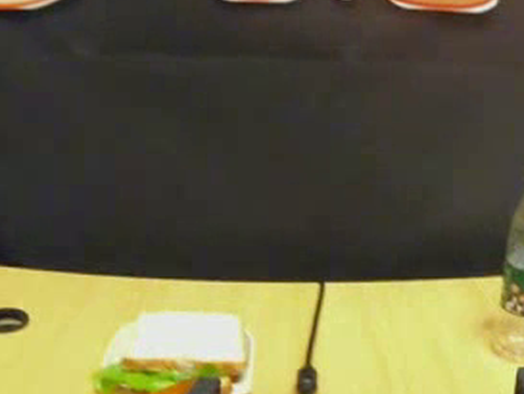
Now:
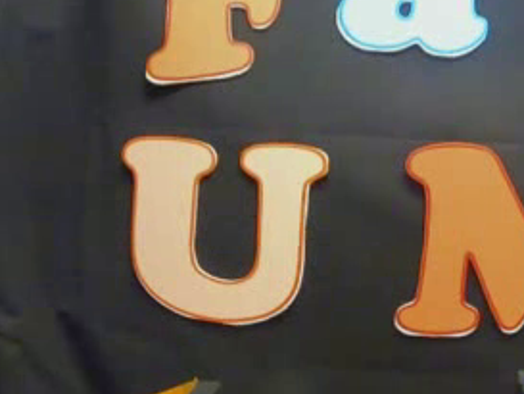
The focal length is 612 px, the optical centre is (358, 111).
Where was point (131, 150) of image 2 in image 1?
out of view
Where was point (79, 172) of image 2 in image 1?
out of view
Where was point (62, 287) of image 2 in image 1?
out of view
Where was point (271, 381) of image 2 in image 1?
[73, 81]
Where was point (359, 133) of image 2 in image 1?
out of view
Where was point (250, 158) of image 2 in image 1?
out of view
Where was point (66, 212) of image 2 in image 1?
out of view
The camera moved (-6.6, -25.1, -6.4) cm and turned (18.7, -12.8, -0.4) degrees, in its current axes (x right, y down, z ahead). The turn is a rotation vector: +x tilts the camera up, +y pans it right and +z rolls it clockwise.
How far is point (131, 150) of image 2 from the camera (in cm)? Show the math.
Same point in image 1: out of view, so can't triangulate
Depth ≈ 88.8 cm
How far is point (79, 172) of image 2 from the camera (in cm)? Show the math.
Same point in image 1: out of view, so can't triangulate
Depth ≈ 91.1 cm
